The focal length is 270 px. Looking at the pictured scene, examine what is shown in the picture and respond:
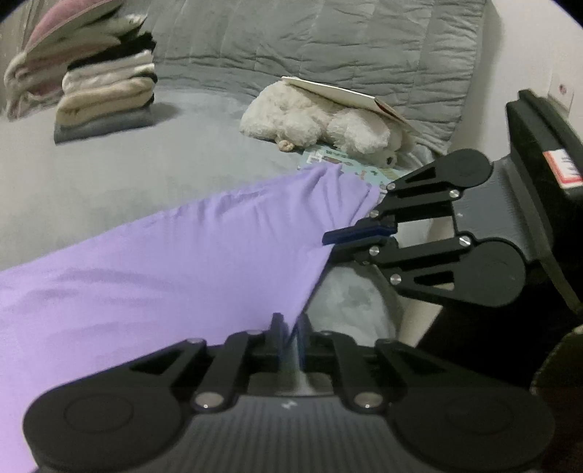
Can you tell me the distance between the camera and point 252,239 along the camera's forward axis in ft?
0.675

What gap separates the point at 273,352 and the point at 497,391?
77 mm

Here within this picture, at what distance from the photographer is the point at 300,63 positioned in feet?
1.821

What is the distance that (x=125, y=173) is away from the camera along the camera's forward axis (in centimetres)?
26.2

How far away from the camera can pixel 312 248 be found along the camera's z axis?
21.2 centimetres

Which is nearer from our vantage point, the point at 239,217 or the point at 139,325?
the point at 139,325

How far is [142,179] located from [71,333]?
195 millimetres

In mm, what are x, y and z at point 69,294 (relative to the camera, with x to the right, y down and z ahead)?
(-139, 25, 128)

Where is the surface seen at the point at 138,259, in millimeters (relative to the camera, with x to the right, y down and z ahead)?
(-102, 2, 164)

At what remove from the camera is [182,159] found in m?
0.307

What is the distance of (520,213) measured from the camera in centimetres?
12.0

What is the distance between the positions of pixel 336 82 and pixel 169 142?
42.5 centimetres

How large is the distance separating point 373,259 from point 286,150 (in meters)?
0.261

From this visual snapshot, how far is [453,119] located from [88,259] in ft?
2.218

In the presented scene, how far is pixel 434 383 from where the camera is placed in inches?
2.38

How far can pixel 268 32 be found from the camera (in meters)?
0.549

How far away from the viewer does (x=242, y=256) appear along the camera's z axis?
0.191m

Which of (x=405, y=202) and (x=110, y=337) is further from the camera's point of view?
(x=405, y=202)

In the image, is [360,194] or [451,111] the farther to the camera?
[451,111]

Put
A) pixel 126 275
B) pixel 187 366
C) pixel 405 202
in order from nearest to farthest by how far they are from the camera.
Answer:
pixel 187 366, pixel 126 275, pixel 405 202

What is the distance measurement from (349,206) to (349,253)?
93 millimetres

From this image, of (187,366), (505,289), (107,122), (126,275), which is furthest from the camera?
(107,122)

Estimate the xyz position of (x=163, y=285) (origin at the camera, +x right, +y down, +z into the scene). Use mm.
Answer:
(-78, 18, 156)
